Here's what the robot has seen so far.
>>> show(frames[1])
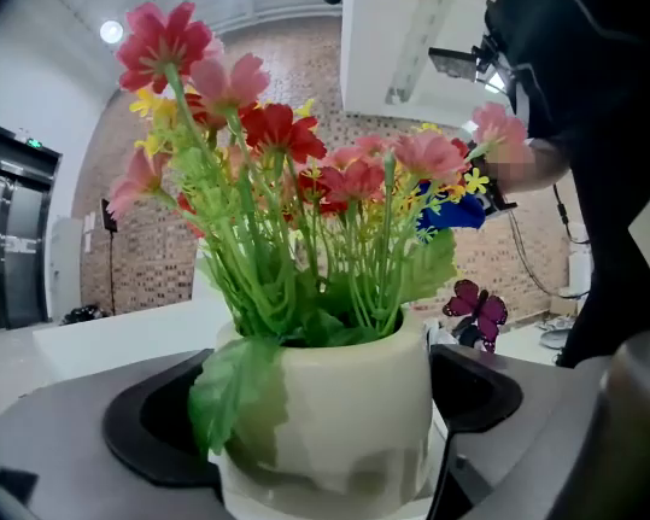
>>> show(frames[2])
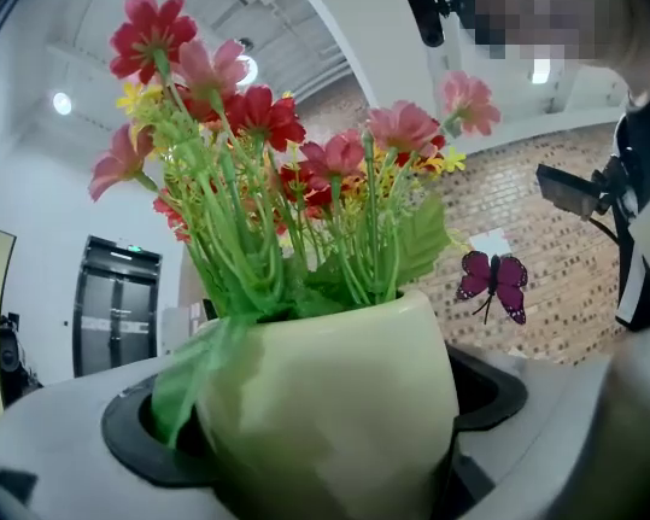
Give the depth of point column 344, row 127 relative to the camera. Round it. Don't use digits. eight feet
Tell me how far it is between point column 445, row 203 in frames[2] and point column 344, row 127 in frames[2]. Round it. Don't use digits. six feet
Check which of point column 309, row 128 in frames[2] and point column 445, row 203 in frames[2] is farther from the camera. point column 309, row 128 in frames[2]
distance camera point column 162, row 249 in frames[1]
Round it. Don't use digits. five feet
